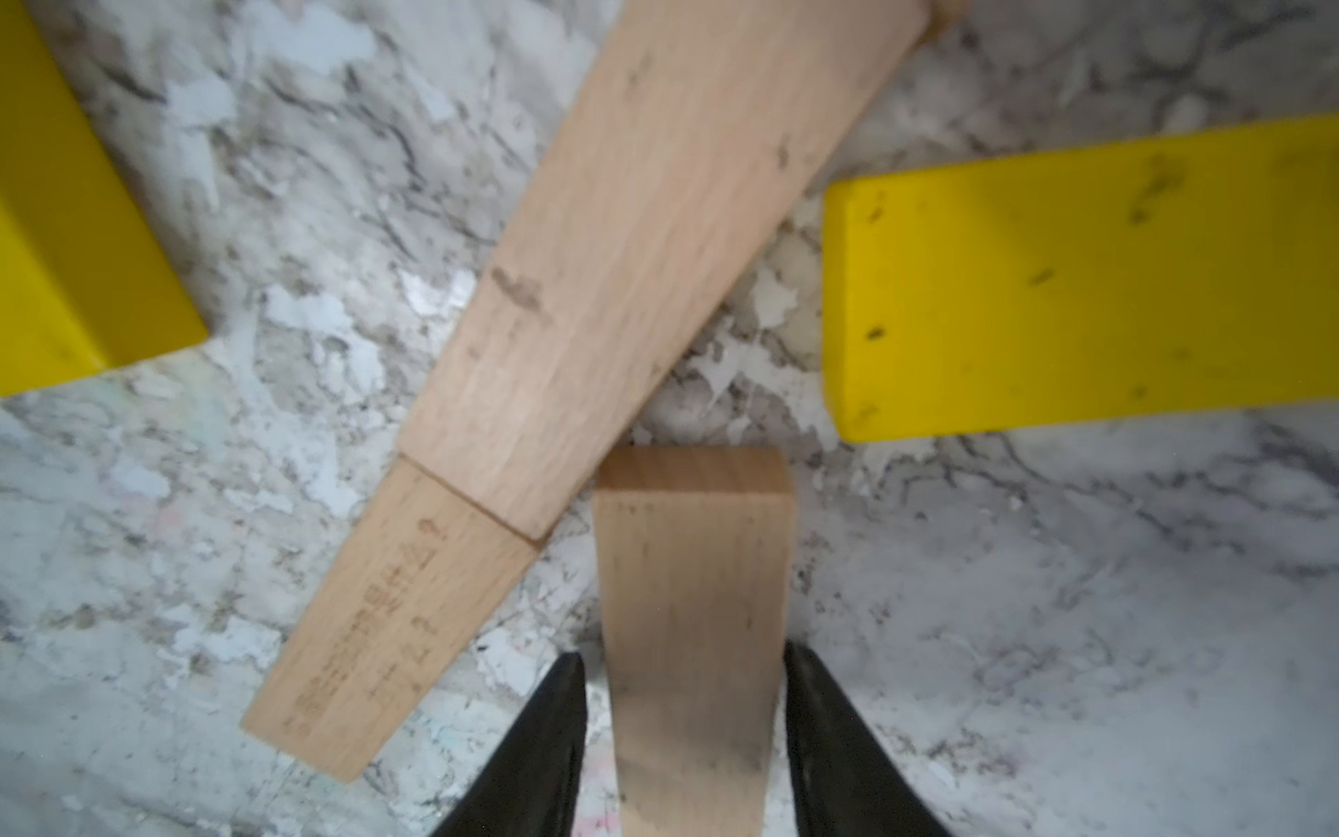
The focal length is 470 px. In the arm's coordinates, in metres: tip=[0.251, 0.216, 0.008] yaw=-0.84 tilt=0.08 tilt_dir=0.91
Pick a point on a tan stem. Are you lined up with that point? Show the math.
Tan stem: pixel (622, 240)
Going straight down, the gripper lands at: (676, 683)
Error right in the picture ≈ -0.006 m
Error up in the picture ≈ 0.080 m
Picture right, in the arm's axes = (cos(yaw), sin(yaw)) = (cos(-0.84), sin(-0.84)) = (0.667, -0.745)
Picture up, in the arm's axes = (-sin(yaw), cos(yaw)) = (0.745, 0.667)
Move = error right × picture right + error up × picture up = -0.006 × (0.667, -0.745) + 0.080 × (0.745, 0.667) = (0.056, 0.058) m
Goal = tip + move = (0.251, 0.216) + (0.056, 0.058) = (0.307, 0.274) m
Distance to move = √(0.056² + 0.058²) = 0.081 m
Lined up (within 0.02 m)? 0.081 ≥ 0.02, so no
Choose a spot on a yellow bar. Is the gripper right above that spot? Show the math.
Yellow bar: pixel (1080, 282)
Going straight down, the gripper lands at: (676, 683)
Error right in the picture ≈ 0.047 m
Error up in the picture ≈ 0.076 m
Picture right, in the arm's axes = (cos(yaw), sin(yaw)) = (cos(-0.84), sin(-0.84)) = (0.667, -0.745)
Picture up, in the arm's axes = (-sin(yaw), cos(yaw)) = (0.745, 0.667)
Move = error right × picture right + error up × picture up = 0.047 × (0.667, -0.745) + 0.076 × (0.745, 0.667) = (0.088, 0.016) m
Goal = tip + move = (0.251, 0.216) + (0.088, 0.016) = (0.339, 0.232) m
Distance to move = √(0.088² + 0.016²) = 0.089 m
Lined up (within 0.02 m)? 0.089 ≥ 0.02, so no
